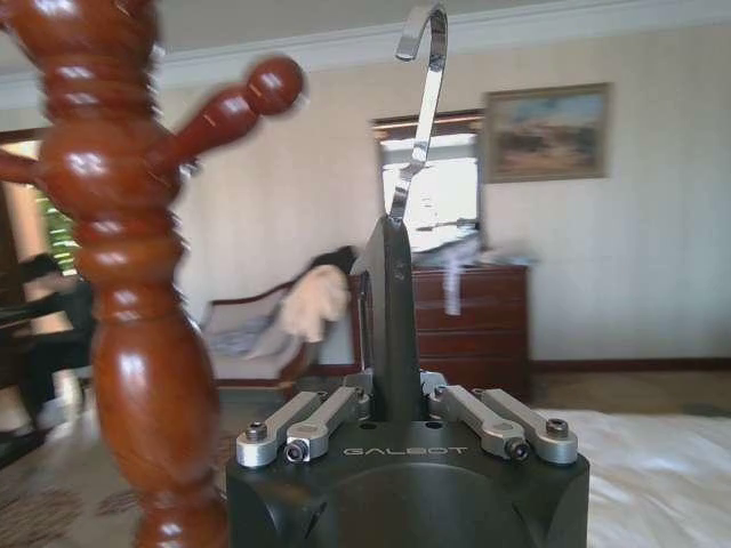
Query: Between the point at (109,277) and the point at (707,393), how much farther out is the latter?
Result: ~2.56 metres
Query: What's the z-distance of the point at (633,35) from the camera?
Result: ~2.90 metres
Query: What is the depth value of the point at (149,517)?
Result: ~0.32 metres
